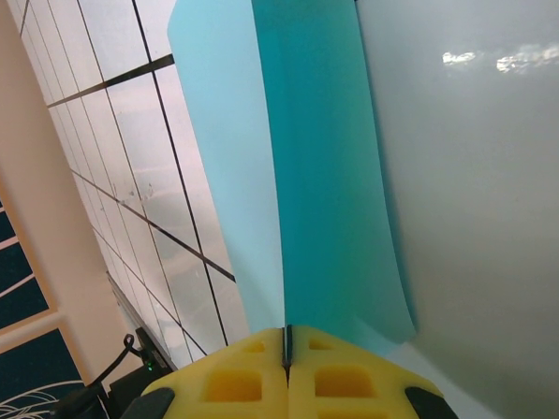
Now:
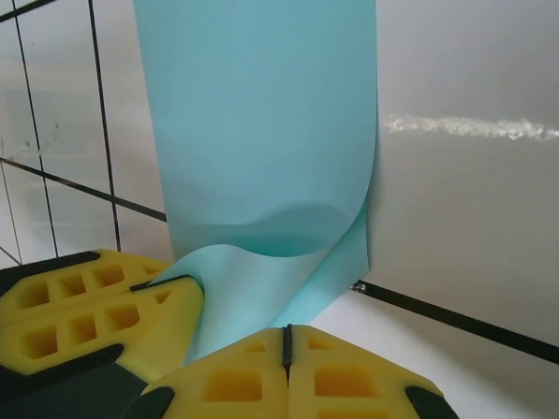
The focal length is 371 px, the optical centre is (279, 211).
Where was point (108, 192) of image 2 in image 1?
[198, 250]
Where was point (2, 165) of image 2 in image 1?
[118, 206]
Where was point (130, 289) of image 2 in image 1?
hidden
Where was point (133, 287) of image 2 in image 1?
hidden
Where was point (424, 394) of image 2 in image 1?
on the gripper
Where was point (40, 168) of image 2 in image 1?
[144, 215]
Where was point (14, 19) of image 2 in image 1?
[104, 90]
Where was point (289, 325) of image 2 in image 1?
on the gripper
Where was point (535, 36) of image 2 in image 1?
out of view
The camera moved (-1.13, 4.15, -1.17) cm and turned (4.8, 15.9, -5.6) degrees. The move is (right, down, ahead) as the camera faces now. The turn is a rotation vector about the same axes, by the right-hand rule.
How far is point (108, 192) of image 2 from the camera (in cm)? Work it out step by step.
Match in image 1: (198, 250)
Lens distortion: small
Corrected for the turn = (198, 250) rotated by (-4.8, -15.9, 5.6) degrees = (72, 273)
Shift in y = 273 - 192 = 81 px
Pixels from centre = 273 - 211 = 62 px
Depth = (focal length × move down - pixels from centre × move ahead) / shift = (371 × 4.15 - 62 × (-1.17)) / 81 = (1539.65 - (-72.54)) / 81 = 1612.19 / 81 = 19.9 cm
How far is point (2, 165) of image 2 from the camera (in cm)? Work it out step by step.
Match in image 1: (118, 206)
Lens distortion: small
Corrected for the turn = (118, 206) rotated by (-4.8, -15.9, 5.6) degrees = (-25, 215)
Shift in y = 215 - 165 = 50 px
Pixels from centre = 215 - 211 = 4 px
Depth = (focal length × move down - pixels from centre × move ahead) / shift = (371 × 4.15 - 4 × (-1.17)) / 50 = (1539.65 - (-4.68)) / 50 = 1544.33 / 50 = 30.9 cm
